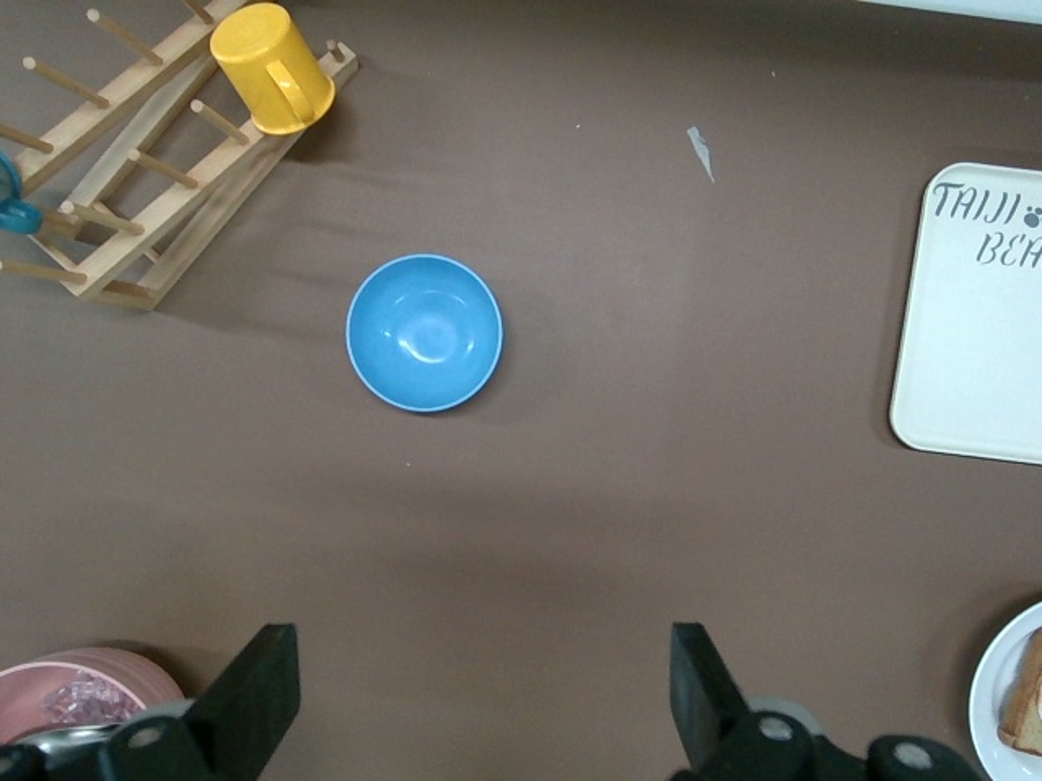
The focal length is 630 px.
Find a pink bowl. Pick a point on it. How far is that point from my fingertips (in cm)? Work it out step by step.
Where the fingertips would meet: at (486, 636), depth ≈ 16.4 cm
Pink bowl: at (82, 684), depth ≈ 56.5 cm
Forward = object depth − fingertip depth = 56.5 − 16.4 = 40.1 cm
Right of the fingertips ≈ -39.1 cm
Down from the fingertips ≈ 19.7 cm
Distance = √(forward² + right² + down²) = √(40.1² + (-39.1)² + 19.7²) = 59.4 cm
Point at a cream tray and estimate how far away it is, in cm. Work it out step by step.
Position in the image: (974, 326)
Edges: (965, 163), (965, 454)
Apparent size = 454 − 163 = 291 px
True size ≈ 26.8 cm
Distance from the camera = focal length × true size ÷ apparent size = 630 × 26.8 ÷ 291 = 58.0 cm
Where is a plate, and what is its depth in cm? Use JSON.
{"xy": [987, 716], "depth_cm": 57.6}
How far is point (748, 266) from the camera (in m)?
0.580
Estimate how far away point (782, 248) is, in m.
0.578
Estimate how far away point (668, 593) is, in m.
0.598
